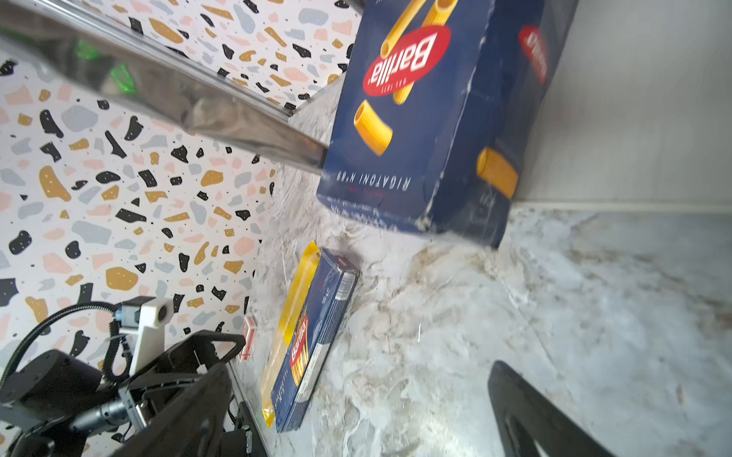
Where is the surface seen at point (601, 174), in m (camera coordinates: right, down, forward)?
(0.121, -0.026, 0.137)

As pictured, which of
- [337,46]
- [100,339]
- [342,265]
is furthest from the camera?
[100,339]

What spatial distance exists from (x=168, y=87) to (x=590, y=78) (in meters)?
0.26

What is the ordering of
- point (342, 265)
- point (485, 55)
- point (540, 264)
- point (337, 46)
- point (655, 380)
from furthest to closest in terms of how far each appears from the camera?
point (337, 46), point (342, 265), point (540, 264), point (655, 380), point (485, 55)

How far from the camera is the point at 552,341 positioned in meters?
0.19

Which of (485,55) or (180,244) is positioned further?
(180,244)

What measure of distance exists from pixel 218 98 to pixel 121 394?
1.068ft

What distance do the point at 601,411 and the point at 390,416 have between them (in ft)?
0.63

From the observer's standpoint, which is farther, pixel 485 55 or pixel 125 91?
pixel 125 91

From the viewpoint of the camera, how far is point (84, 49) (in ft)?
0.48

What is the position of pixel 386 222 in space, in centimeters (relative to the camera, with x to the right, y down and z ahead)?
(1.2, -0.3, 15.9)

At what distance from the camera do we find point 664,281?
158 millimetres

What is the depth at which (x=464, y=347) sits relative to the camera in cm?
24.1

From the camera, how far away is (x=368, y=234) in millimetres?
386

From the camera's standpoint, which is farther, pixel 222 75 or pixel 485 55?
pixel 222 75

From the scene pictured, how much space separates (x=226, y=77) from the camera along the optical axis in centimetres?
72.1

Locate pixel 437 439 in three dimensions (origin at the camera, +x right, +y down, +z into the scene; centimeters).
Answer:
(6.5, 18.2, 24.3)

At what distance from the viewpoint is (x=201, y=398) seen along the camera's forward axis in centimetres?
7.8

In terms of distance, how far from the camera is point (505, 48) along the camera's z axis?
0.13m

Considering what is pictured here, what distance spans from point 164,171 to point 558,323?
2.828 ft

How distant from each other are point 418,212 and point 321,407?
36.9cm

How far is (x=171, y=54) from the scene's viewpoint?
65.1cm

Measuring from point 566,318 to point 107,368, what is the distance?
506mm
